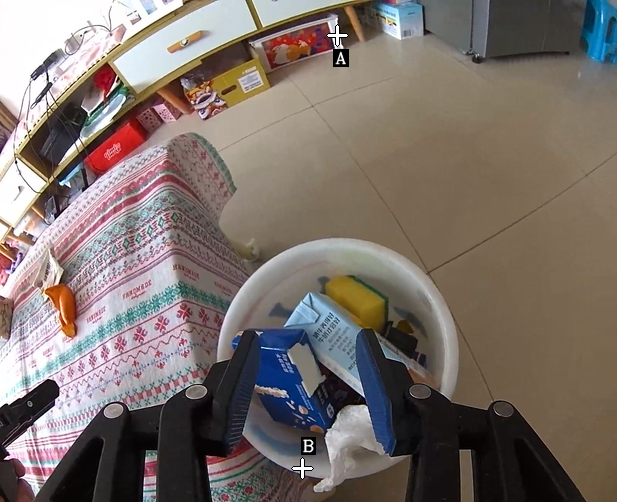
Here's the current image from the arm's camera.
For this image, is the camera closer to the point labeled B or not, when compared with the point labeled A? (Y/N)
Y
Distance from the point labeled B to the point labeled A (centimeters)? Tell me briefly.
Approximately 137.0cm.
